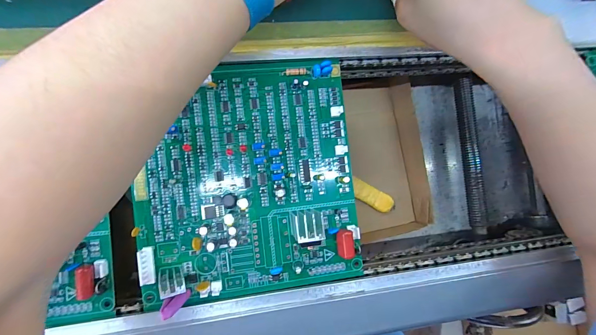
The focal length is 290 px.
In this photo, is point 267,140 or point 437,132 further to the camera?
point 437,132

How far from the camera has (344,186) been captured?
0.249 m

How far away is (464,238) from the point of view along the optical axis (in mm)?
370

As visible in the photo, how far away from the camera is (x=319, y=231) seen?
9.57 inches

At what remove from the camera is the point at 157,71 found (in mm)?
119

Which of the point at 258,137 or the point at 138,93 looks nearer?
the point at 138,93

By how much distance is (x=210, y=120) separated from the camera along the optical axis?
0.234 metres

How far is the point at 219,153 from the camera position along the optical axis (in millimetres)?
234

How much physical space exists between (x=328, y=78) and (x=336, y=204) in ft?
0.362

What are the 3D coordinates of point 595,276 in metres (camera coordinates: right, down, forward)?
(0.229, 0.084, 0.221)

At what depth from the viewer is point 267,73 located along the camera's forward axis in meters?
0.242

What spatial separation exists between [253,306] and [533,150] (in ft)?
0.817

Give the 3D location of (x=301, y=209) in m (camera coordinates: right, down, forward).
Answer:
(0.003, 0.035, 0.243)

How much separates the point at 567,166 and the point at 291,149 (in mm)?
205

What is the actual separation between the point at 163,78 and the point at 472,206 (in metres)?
0.359

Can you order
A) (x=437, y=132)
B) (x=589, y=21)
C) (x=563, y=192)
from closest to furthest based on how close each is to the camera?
(x=563, y=192) → (x=589, y=21) → (x=437, y=132)

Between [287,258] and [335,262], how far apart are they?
4.1 centimetres

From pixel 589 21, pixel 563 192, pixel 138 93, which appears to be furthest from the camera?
pixel 589 21

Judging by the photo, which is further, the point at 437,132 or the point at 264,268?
the point at 437,132

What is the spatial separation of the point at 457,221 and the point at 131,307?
1.228ft

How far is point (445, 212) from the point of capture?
37.7cm

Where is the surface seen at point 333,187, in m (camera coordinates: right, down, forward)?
(0.031, 0.017, 0.248)

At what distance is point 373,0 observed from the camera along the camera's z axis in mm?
260
